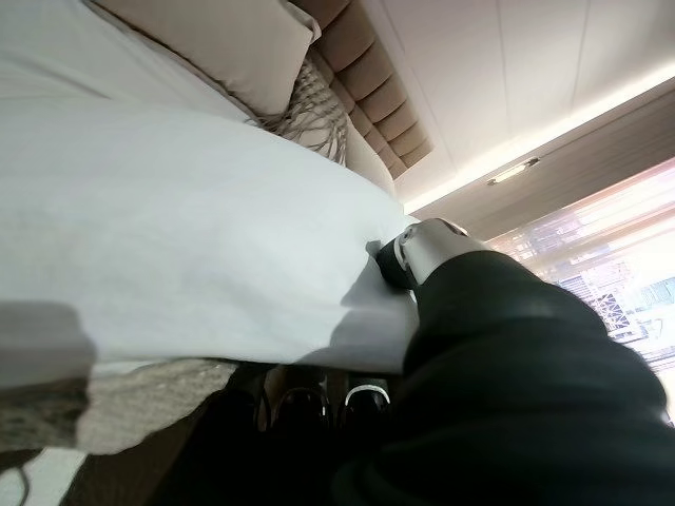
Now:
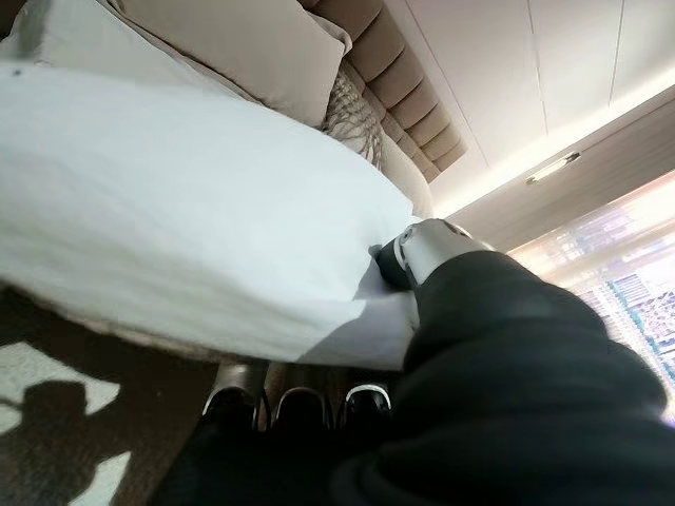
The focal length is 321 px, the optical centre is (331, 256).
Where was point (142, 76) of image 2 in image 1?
[81, 50]
